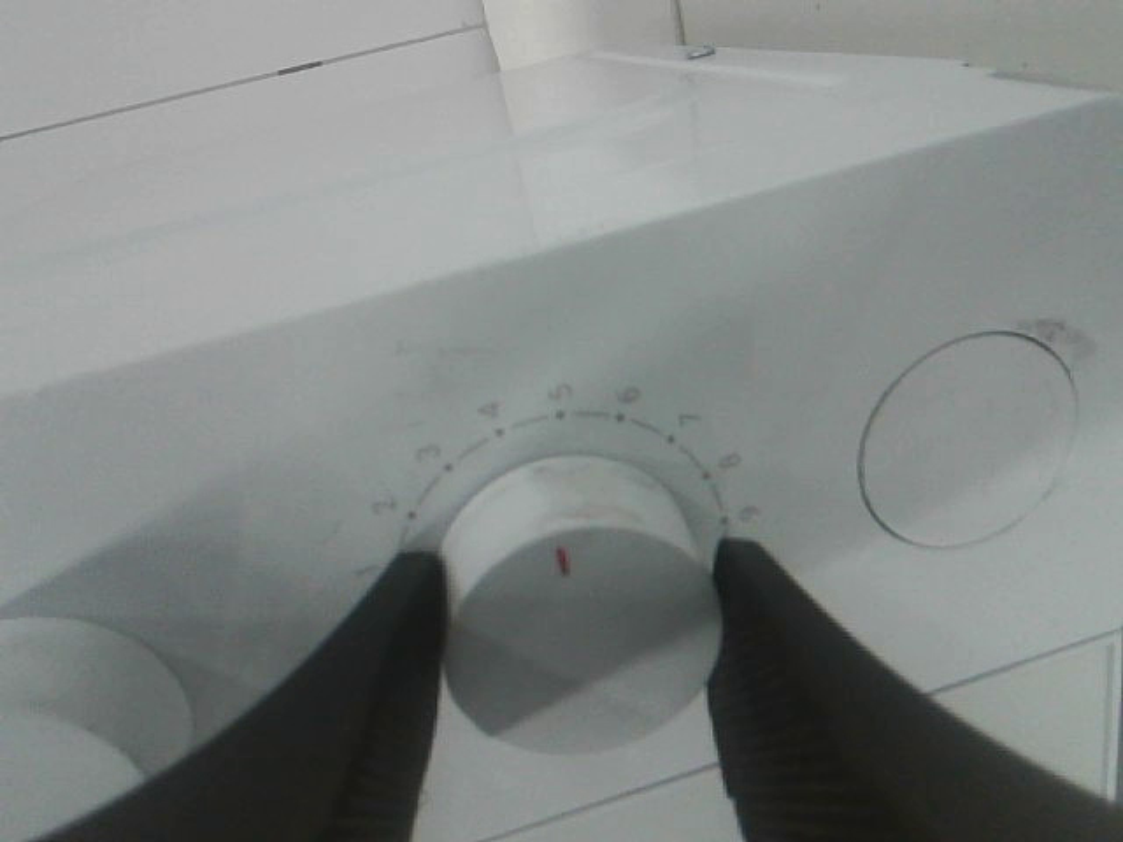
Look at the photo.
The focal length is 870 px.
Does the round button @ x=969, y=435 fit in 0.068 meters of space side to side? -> yes
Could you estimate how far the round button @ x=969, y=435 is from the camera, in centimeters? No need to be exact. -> 12
